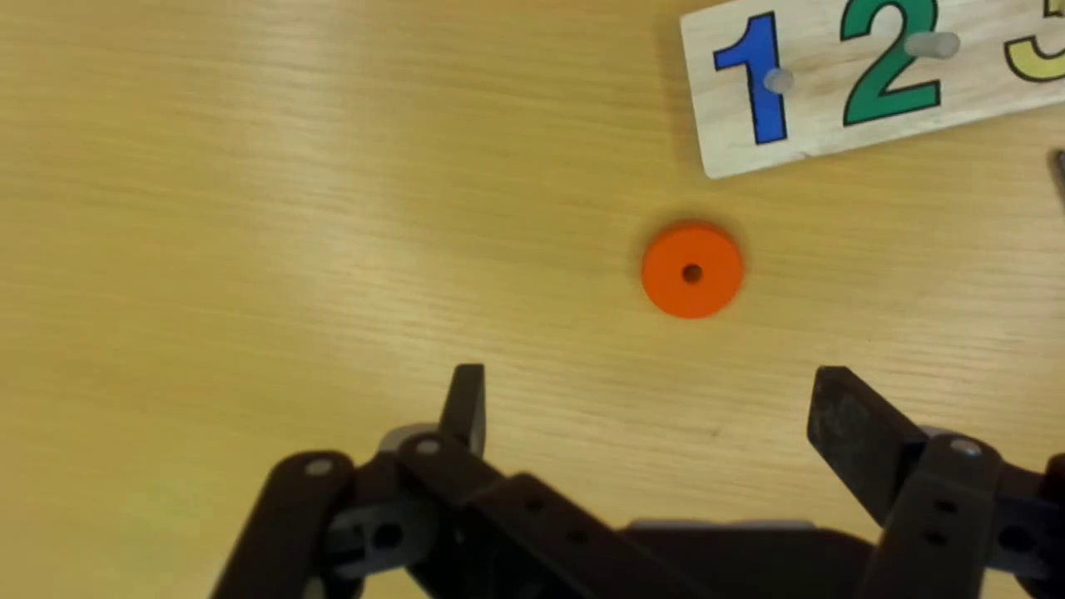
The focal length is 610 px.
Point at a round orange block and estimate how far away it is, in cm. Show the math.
Pixel: (693, 264)
Edge pixels: (641, 270), (742, 270)
Size in the image = 742 - 641 = 101 px
True size ≈ 3.7 cm
Distance = focal length · true size / size in the image = 610 · 3.7 / 101 = 22.3 cm
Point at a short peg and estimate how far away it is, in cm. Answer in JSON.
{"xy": [929, 44], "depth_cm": 17.5}
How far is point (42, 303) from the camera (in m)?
0.296
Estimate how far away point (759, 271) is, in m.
0.231
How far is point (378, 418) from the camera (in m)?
0.289
